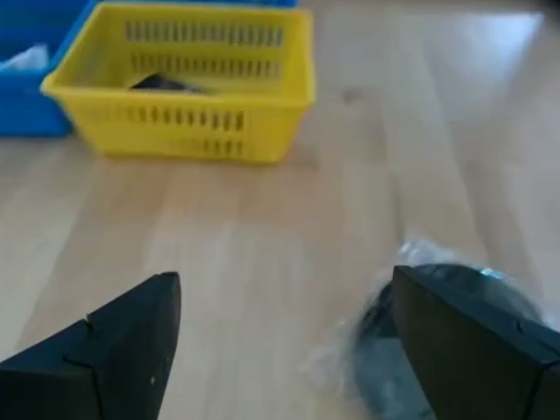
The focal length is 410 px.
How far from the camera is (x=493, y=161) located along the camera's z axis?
0.931 ft

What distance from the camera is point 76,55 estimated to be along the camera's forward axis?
0.24m

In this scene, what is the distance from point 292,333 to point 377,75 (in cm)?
23.8

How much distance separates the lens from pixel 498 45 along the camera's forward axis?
388 mm

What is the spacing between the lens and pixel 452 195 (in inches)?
10.25

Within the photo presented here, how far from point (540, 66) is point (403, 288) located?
360 millimetres

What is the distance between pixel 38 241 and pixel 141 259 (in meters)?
0.06

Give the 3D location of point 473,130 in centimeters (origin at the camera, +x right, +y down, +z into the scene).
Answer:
(13.9, -5.8, 30.4)

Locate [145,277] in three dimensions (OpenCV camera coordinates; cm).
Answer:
(-7.1, 3.5, 20.7)

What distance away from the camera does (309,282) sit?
8.39 inches

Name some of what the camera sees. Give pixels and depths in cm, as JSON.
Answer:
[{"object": "pouch", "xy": [383, 368], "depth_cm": 18.5}]

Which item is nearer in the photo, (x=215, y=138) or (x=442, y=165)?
(x=215, y=138)

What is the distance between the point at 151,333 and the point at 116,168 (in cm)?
19.9

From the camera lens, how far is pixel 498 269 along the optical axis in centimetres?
22.7

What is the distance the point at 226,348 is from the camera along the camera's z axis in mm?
188

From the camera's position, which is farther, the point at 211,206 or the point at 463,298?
the point at 211,206

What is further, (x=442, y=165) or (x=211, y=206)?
(x=442, y=165)

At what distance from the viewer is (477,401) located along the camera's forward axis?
0.08 m
